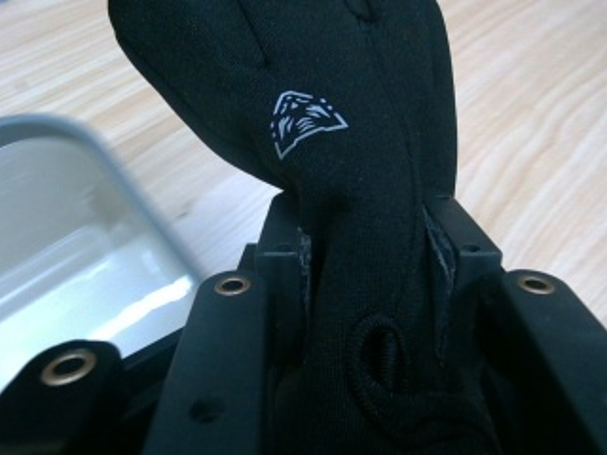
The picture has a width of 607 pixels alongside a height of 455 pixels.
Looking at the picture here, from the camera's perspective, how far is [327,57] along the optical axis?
9.5 centimetres

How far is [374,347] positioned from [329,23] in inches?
2.95

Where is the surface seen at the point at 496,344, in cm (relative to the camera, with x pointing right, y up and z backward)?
(3.6, -2.2, -7.4)

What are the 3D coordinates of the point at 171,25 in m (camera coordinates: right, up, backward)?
(-0.031, 0.047, -0.099)

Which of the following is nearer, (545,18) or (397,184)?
(397,184)

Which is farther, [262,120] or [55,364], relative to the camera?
[262,120]

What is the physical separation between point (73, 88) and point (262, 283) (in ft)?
0.966

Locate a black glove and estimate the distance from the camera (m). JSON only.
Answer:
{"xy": [329, 114], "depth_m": 0.093}

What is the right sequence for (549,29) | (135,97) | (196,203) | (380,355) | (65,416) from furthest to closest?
(549,29) → (135,97) → (196,203) → (380,355) → (65,416)

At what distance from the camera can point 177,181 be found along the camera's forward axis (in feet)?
0.895

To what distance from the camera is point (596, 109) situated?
32.1 cm

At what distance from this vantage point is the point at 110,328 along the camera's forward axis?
0.229 m

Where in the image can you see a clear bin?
(73, 236)

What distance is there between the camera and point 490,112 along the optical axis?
314mm

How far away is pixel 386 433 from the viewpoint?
0.077 metres

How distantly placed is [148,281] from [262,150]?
17.0 centimetres

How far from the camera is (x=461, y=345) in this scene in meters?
0.085

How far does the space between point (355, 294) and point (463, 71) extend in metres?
0.312

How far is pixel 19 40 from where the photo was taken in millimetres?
320
